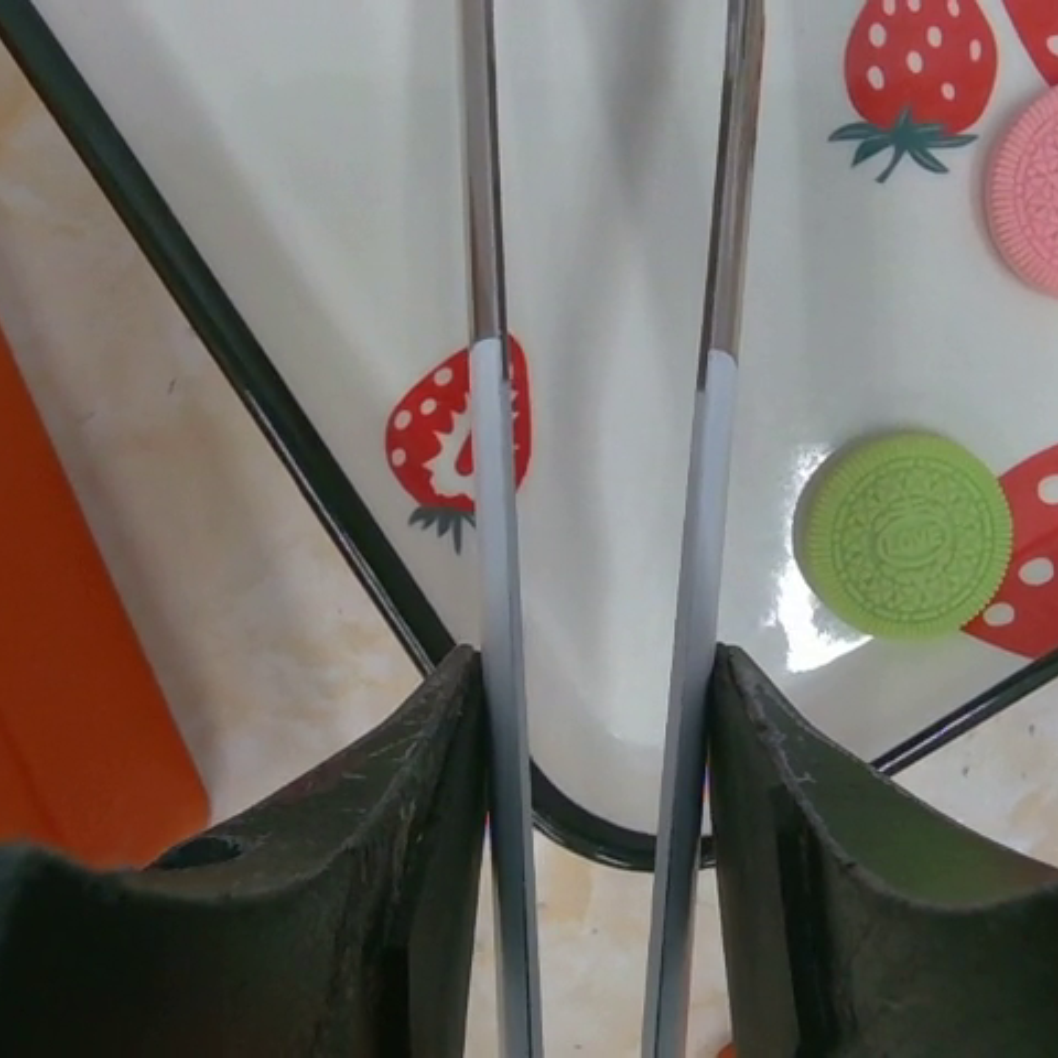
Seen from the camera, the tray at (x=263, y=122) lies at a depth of 189 mm.
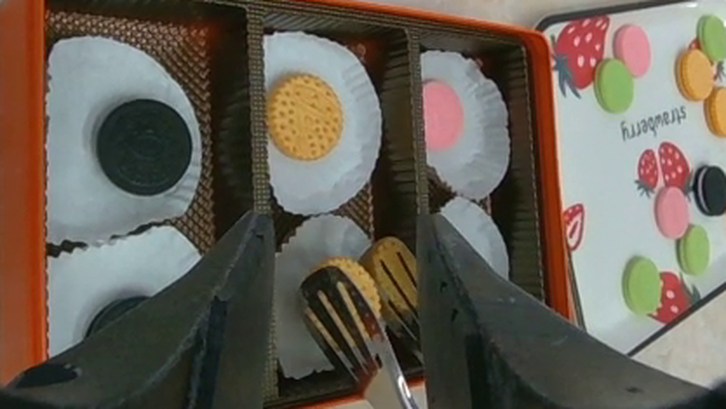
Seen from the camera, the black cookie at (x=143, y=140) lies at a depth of 358 mm.
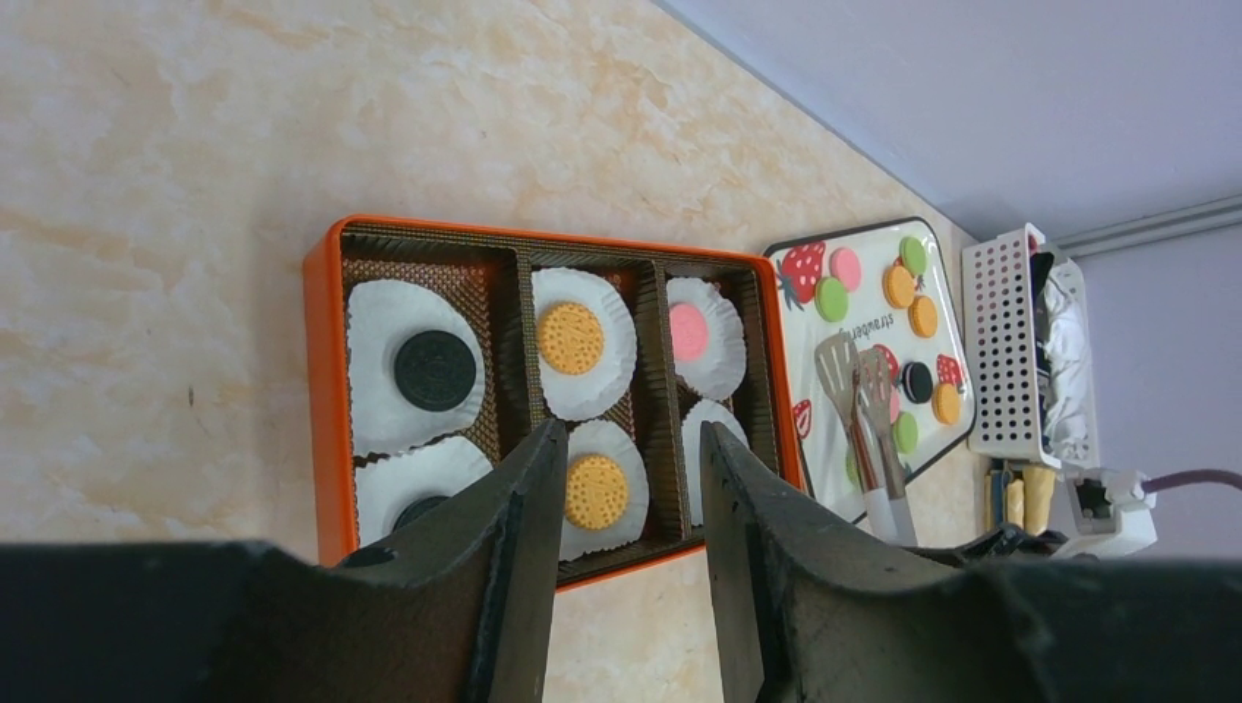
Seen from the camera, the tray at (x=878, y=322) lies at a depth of 673 mm.
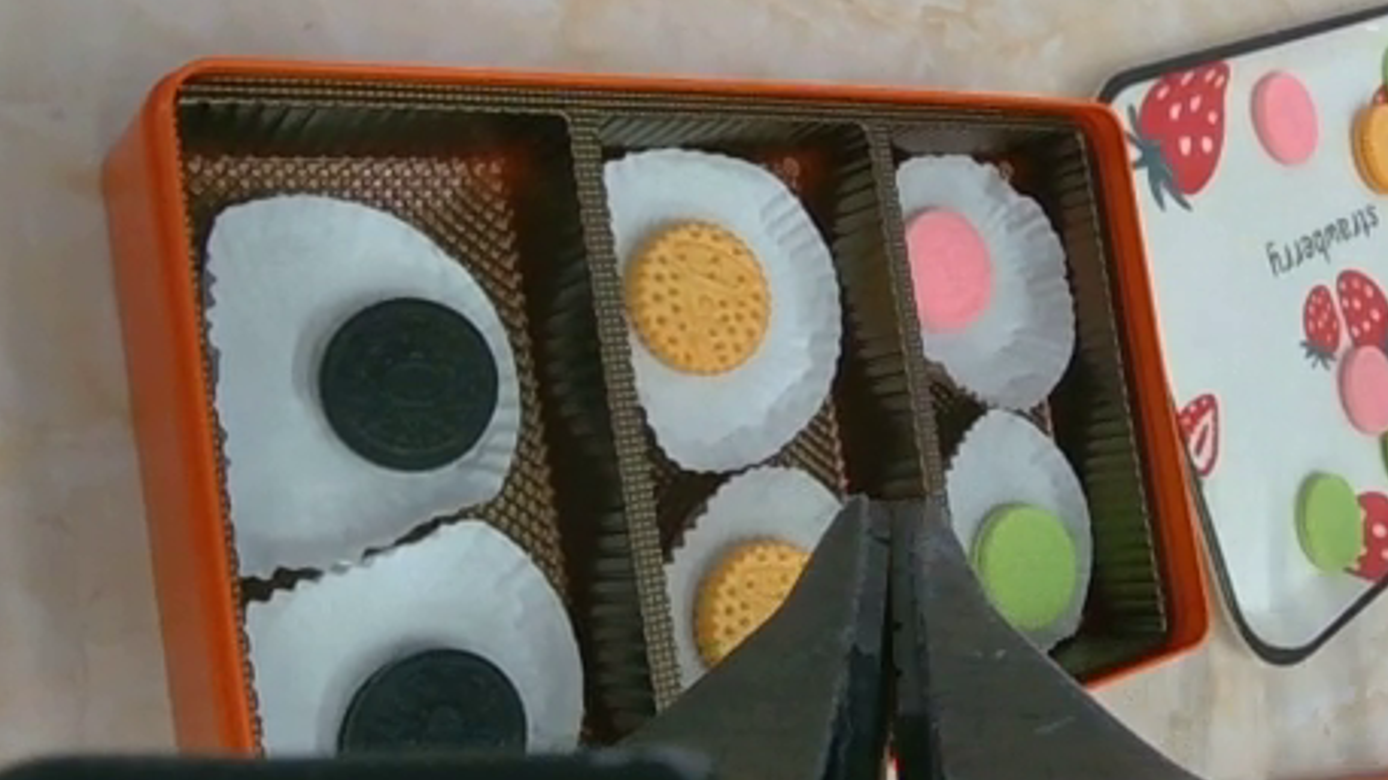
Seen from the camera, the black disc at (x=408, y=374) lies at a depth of 344 mm.
